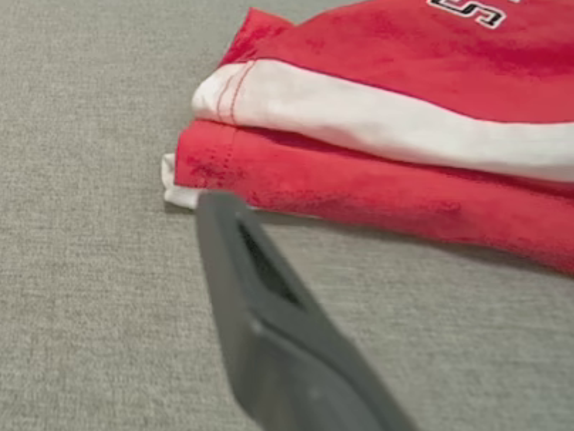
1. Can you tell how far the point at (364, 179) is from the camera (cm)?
About 23.8 cm.
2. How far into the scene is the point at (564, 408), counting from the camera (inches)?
Maybe 8.5 in.
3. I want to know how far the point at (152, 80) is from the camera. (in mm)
Roughly 301 mm from the viewpoint.
